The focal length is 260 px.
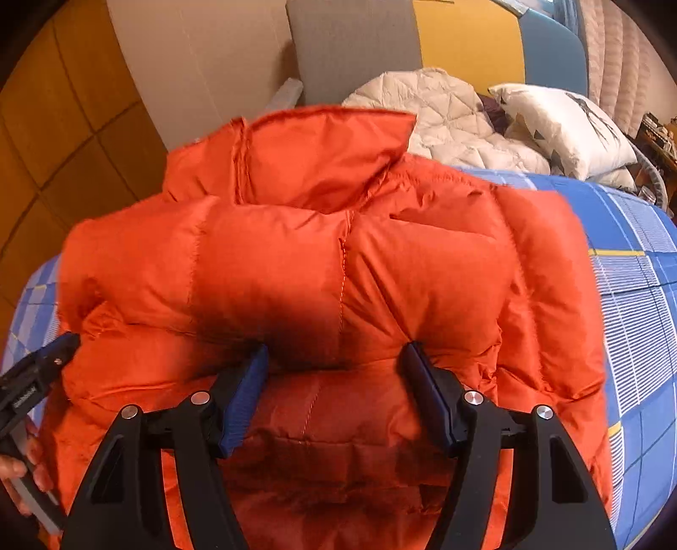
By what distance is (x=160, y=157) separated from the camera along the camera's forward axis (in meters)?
1.083

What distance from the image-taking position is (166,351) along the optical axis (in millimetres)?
110

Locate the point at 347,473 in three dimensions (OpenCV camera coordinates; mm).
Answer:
(3, 68, 76)

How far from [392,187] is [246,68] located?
118.9 cm

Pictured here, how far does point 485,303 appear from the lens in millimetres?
95

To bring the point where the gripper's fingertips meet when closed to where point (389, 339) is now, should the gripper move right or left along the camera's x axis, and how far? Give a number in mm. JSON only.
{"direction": "right", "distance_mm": 19}

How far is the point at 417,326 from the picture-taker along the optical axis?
0.329 feet

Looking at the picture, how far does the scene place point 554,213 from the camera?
4.37 inches

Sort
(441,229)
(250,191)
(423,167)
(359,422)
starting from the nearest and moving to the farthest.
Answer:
(359,422)
(441,229)
(250,191)
(423,167)

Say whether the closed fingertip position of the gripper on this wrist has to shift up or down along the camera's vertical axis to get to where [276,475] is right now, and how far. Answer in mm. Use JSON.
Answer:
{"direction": "down", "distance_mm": 39}

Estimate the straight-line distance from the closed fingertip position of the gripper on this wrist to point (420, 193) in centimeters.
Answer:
12.4

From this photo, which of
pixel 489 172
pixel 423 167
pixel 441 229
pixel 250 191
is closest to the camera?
pixel 441 229

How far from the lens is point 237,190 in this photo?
6.55 inches

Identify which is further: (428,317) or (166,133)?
(166,133)

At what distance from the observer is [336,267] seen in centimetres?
10.2

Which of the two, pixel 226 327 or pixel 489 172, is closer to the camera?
pixel 226 327

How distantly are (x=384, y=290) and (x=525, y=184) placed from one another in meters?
0.267

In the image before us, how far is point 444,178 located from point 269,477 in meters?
0.215

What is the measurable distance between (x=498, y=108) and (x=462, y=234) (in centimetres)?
74.0

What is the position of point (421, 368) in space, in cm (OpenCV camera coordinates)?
(3.0, 3.1, 8.9)

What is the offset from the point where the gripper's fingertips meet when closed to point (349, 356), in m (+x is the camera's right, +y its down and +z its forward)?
(0.003, -0.007, -0.024)

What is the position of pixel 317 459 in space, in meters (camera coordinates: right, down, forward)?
(-0.008, 0.062, 0.078)

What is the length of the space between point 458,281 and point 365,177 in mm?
106

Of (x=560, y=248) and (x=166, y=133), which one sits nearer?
(x=560, y=248)

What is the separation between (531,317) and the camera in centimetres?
10.1

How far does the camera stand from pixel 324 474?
7.7cm

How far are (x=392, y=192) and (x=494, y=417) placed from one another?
0.158 metres
